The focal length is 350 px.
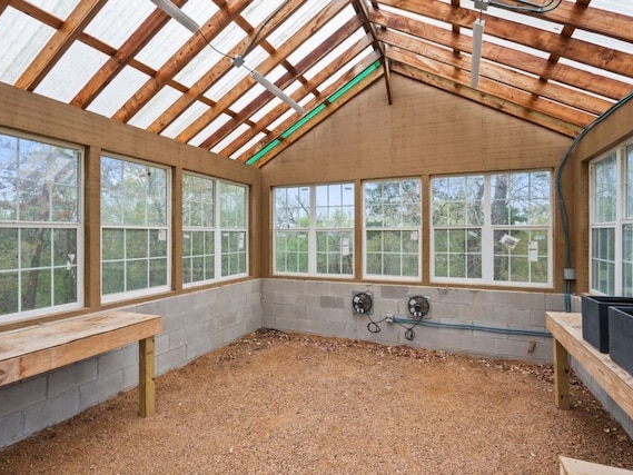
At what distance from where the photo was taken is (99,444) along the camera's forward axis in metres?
2.68

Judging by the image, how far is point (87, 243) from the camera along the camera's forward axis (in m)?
3.33

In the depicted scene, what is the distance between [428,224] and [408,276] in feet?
2.59

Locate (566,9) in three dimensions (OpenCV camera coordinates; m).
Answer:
(1.69, -1.54, 2.26)

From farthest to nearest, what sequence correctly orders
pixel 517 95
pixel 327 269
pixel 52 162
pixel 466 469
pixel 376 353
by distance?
pixel 327 269
pixel 376 353
pixel 517 95
pixel 52 162
pixel 466 469

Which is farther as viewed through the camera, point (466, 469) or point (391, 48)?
point (391, 48)

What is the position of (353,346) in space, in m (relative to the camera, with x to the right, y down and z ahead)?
(0.52, 1.53, 4.84)

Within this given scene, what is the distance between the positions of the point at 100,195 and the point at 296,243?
111 inches

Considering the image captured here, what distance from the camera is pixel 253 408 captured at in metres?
3.17

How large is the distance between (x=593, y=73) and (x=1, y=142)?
4861 mm

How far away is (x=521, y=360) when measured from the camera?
4.15 metres

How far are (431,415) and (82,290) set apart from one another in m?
3.37

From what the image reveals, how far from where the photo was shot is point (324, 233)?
5.41 metres

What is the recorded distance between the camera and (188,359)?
436 cm

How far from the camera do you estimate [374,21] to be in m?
3.58

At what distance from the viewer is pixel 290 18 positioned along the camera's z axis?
3401mm

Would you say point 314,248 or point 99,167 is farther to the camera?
point 314,248

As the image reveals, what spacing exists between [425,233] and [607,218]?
1.94 meters

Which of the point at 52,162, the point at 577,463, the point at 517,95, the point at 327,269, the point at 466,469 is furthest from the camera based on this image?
the point at 327,269

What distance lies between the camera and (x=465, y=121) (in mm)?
4430

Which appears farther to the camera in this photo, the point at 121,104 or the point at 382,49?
the point at 382,49

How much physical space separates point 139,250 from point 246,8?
8.85 ft

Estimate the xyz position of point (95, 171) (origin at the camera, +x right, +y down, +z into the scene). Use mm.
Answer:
(-2102, -625, 3383)
